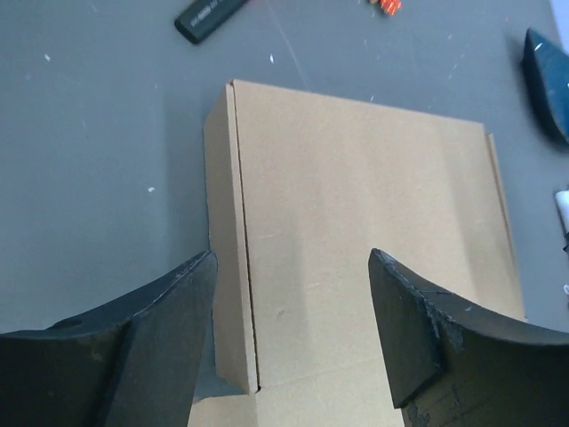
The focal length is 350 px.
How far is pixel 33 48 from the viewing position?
0.22 metres

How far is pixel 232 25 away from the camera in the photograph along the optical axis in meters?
0.29

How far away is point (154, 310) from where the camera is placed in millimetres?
85

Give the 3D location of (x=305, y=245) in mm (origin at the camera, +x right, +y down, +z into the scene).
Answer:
(10, 19, 214)

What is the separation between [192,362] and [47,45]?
232 mm

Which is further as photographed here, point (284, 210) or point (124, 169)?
point (124, 169)

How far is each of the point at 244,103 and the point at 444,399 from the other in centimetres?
18.8

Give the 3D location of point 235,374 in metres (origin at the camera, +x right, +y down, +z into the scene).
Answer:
(-0.032, 0.093, 0.202)

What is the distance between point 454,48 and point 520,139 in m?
0.16

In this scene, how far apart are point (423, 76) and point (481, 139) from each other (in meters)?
0.12

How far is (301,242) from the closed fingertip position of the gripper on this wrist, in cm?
6.4

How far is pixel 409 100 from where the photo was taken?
38.2 centimetres

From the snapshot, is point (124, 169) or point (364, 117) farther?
point (364, 117)

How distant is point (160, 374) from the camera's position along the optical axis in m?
0.09

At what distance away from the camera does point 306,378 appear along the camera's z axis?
196 mm

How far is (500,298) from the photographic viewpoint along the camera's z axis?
0.29 metres

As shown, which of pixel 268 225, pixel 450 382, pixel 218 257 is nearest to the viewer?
pixel 450 382

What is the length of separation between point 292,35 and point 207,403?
0.31m

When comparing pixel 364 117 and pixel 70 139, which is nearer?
pixel 70 139

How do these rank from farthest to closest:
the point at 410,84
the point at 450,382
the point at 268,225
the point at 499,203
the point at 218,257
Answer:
the point at 410,84, the point at 499,203, the point at 218,257, the point at 268,225, the point at 450,382

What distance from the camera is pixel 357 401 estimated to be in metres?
0.21

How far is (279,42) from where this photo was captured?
0.31 meters

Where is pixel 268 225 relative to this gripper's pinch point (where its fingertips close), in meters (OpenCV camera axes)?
(-0.013, -0.013, 0.056)

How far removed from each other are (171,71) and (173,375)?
0.760 feet

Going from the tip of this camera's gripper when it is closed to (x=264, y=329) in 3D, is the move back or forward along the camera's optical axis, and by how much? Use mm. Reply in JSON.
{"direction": "forward", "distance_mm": 42}

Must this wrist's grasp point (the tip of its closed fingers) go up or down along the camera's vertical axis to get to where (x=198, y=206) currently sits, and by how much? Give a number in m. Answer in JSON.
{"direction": "up", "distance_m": 0.025}

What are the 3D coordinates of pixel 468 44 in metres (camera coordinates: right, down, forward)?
(0.242, -0.229, 0.461)
